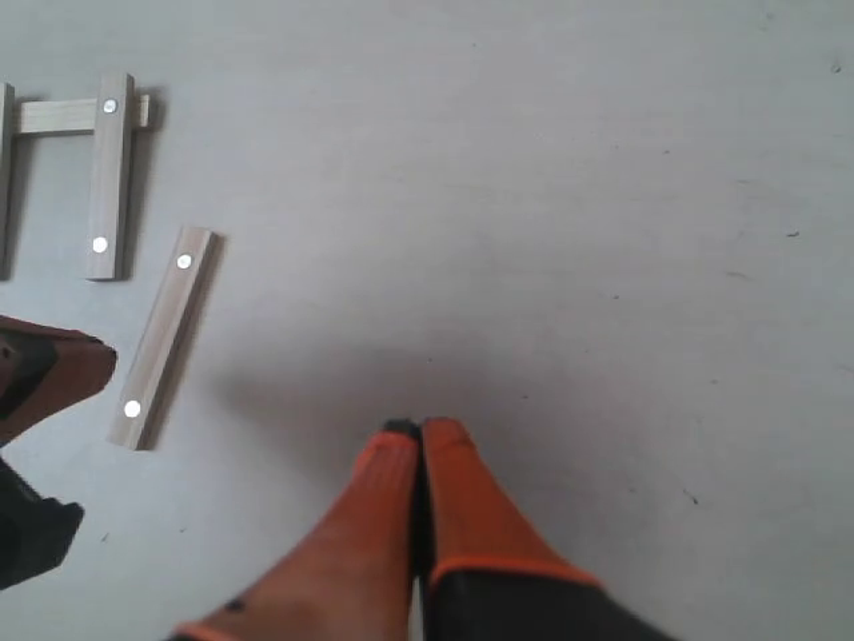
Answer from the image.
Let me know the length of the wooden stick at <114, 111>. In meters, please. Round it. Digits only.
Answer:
0.11
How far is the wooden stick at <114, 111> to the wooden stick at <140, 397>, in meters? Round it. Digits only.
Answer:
0.15
